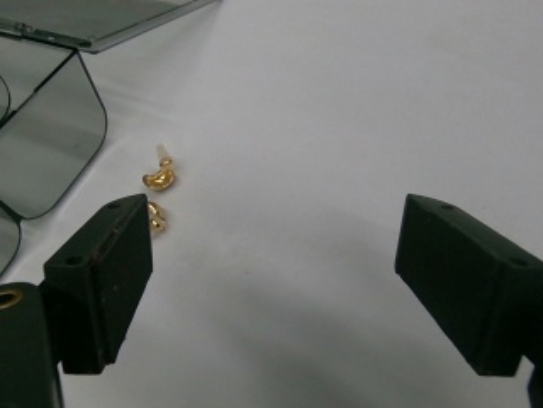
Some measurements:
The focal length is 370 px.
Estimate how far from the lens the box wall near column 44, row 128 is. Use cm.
13.3 cm
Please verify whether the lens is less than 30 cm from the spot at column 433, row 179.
yes
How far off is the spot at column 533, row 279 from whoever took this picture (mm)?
65 mm
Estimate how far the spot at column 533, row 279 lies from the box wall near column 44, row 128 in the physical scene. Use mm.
152 mm
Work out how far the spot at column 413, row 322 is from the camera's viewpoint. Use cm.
12.5 cm
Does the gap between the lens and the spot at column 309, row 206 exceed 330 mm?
no
